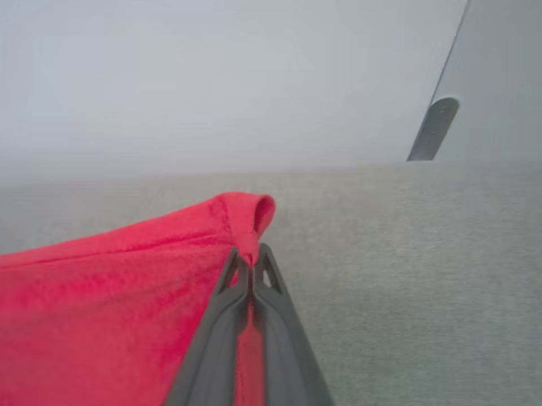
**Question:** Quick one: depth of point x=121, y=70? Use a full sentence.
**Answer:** Measured from the camera, point x=121, y=70 is 0.338 m away.

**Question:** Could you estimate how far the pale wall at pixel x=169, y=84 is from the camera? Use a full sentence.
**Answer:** The pale wall at pixel x=169, y=84 appears at a camera distance of 0.355 m.

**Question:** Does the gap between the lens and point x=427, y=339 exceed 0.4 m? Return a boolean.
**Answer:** False

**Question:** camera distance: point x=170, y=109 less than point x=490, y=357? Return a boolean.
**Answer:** False

